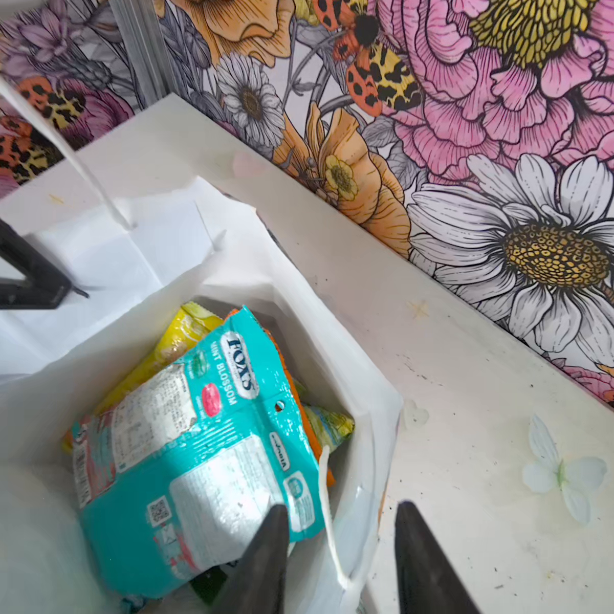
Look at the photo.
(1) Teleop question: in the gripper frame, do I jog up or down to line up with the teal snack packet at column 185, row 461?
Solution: down
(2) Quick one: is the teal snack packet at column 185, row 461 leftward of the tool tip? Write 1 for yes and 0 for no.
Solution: 1
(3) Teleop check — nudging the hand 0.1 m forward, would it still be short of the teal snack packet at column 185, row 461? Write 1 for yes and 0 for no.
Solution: 0
